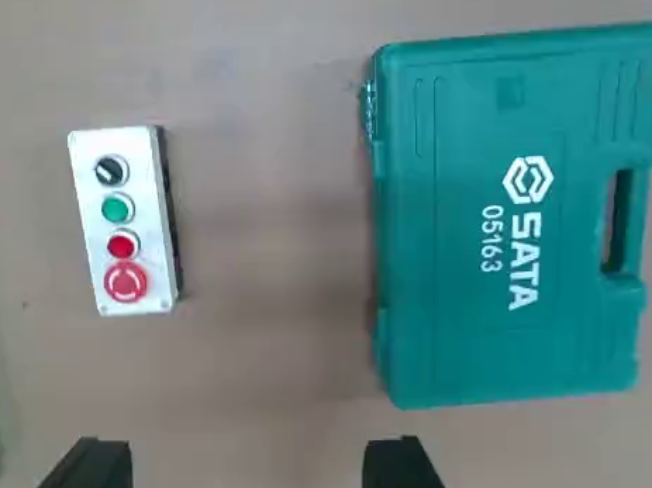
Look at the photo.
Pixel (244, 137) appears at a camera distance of 21 inches.
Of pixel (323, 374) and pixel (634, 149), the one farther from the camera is pixel (323, 374).
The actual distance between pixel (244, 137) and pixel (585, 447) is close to 21 inches.
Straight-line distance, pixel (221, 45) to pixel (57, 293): 12 inches.
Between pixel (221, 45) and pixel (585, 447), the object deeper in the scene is pixel (585, 447).
